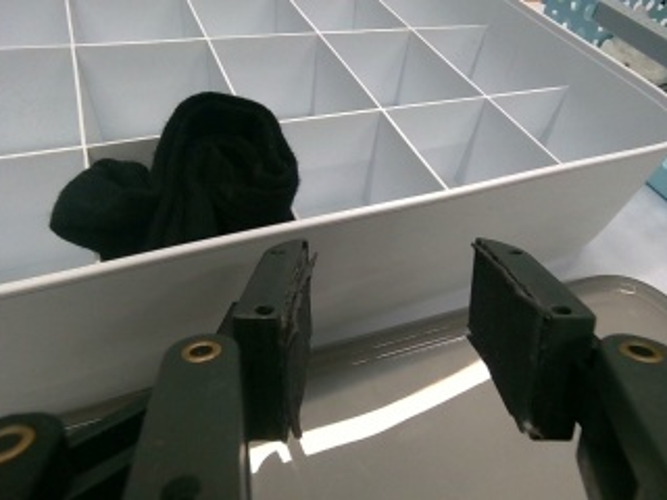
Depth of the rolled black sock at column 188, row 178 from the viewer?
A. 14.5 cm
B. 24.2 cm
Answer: A.
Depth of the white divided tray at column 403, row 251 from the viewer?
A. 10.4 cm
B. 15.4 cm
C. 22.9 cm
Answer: B.
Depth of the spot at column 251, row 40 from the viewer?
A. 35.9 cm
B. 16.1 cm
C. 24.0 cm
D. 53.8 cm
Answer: C.
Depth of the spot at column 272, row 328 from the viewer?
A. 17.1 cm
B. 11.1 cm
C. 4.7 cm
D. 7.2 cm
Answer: D.
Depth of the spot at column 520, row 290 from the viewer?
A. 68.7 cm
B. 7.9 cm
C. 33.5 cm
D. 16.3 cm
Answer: B.
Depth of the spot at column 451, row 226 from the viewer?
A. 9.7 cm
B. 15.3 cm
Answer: B.
